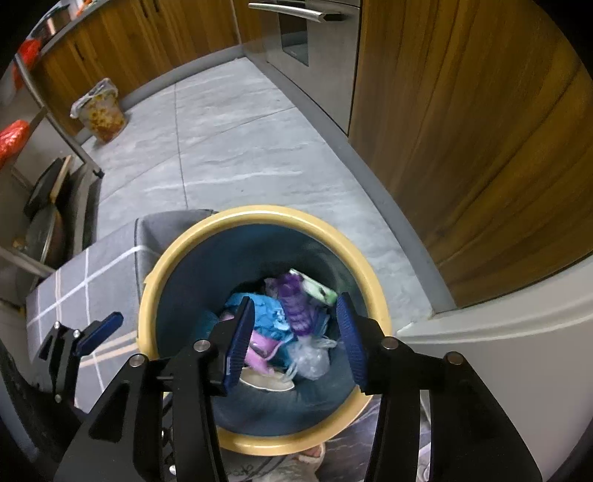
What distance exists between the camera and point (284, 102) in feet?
2.433

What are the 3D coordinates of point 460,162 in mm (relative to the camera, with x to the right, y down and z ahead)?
(213, -108, 227)

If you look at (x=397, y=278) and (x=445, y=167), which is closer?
(x=445, y=167)

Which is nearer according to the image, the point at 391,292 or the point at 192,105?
the point at 391,292

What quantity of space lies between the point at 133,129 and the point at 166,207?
25.77 inches

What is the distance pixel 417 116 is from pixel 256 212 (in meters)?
0.266

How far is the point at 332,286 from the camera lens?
293mm

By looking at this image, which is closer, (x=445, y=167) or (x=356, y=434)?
(x=445, y=167)

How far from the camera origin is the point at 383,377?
61 mm

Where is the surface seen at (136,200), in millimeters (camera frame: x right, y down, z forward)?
(-531, -149, 611)

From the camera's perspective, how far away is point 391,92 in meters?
0.278

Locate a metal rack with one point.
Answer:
(57, 126)

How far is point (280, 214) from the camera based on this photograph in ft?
0.783

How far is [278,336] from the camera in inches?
12.74

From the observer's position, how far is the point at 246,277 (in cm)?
36.0

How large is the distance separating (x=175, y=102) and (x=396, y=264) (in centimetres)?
117.5

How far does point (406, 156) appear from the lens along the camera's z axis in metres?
0.330

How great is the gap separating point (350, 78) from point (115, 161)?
98.1cm
